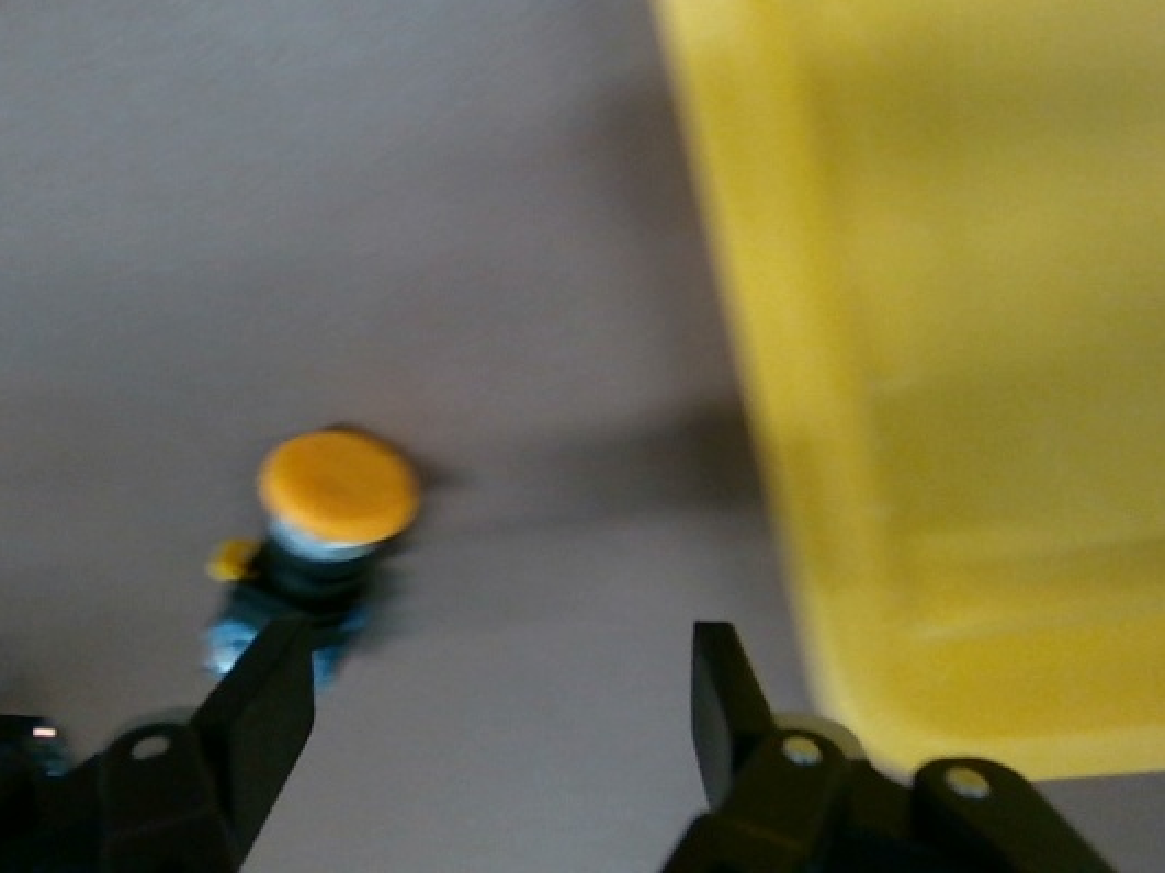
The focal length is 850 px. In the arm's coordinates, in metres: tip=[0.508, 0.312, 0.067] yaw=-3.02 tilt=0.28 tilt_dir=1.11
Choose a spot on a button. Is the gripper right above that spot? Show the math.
Button: at (330, 523)
Spot straight below the gripper: (563, 480)
Gap right in the image ~ -0.059 m
Gap up in the image ~ -0.007 m
Image right, in the arm's axes = (cos(yaw), sin(yaw)) = (cos(-3.02), sin(-3.02)) = (-0.993, -0.121)
Image up, in the arm's axes = (-sin(yaw), cos(yaw)) = (0.121, -0.993)
Move = gap right * image right + gap up * image up = -0.059 * (-0.993, -0.121) + (-0.007) * (0.121, -0.993) = (0.058, 0.014) m
Goal = tip + move = (0.508, 0.312) + (0.058, 0.014) = (0.566, 0.326) m
Distance to move = sqrt(0.058**2 + 0.014**2) = 0.060 m
Lined up (within 0.02 m)? 0.060 >= 0.02, so no
